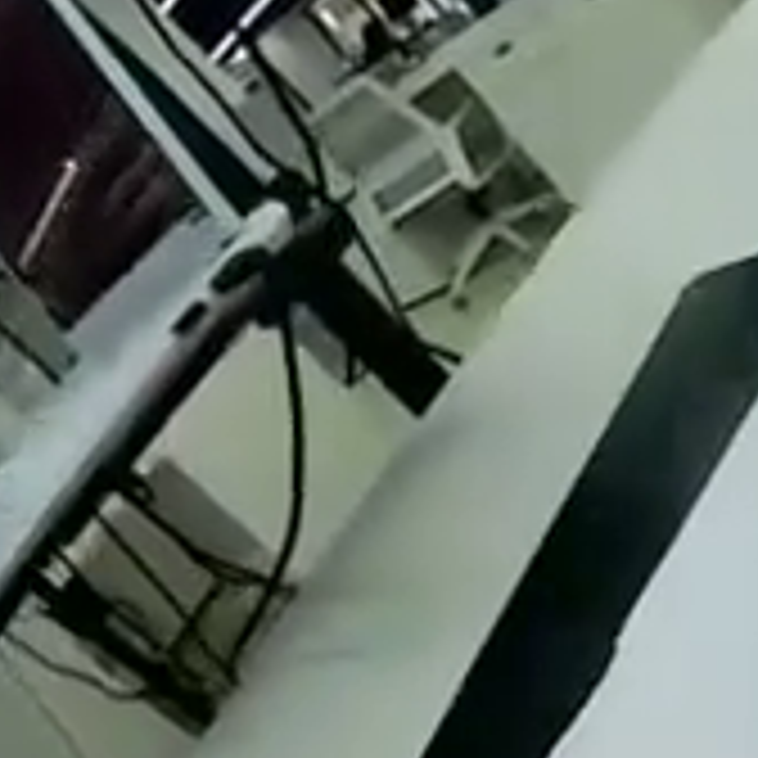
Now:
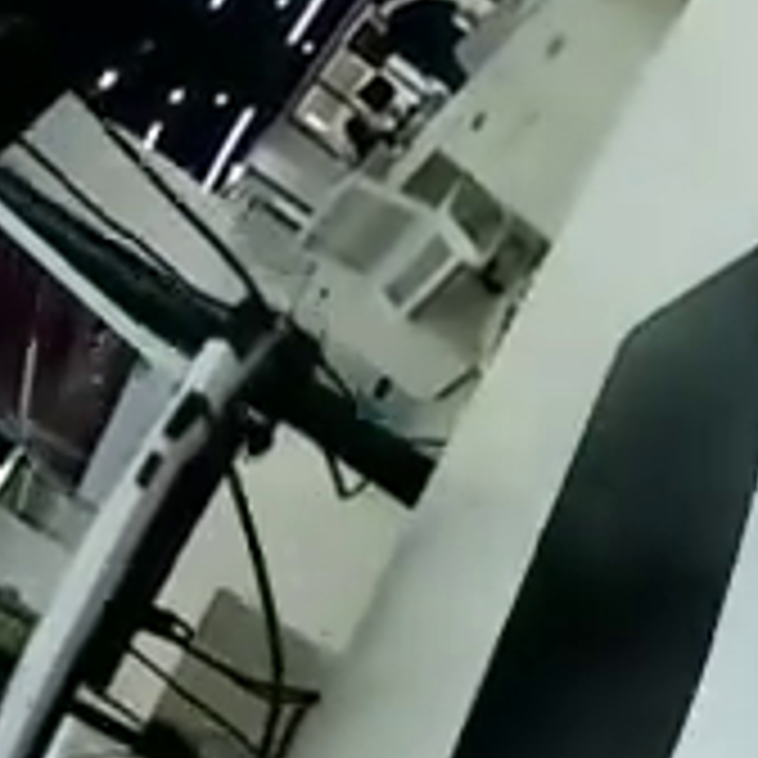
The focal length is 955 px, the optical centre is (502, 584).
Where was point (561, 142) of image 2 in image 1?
[582, 85]
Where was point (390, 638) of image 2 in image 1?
[384, 543]
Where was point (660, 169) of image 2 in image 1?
[722, 134]
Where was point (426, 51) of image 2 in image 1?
out of view
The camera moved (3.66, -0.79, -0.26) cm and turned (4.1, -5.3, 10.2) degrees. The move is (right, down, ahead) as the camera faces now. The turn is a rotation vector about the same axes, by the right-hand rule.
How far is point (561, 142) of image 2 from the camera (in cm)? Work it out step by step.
Same point in image 1: (582, 85)
Lens distortion: too large to triangulate
Depth ≈ 239.5 cm
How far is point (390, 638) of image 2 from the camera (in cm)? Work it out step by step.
Same point in image 1: (384, 543)
Lens distortion: small
Corrected for the turn = (384, 543) rotated by (-4.1, 5.3, -10.2) degrees = (473, 625)
Shift in x = 473 − 390 = 83 px
Pixels from centre = 473 − 502 = -29 px
Depth = (focal length × move right − pixels from centre × move ahead) ÷ shift = (955 × 3.66 − (-29) × (-0.26)) ÷ 83 = (3495.3 − 7.54) ÷ 83 = 3487.76 ÷ 83 = 42.0 cm
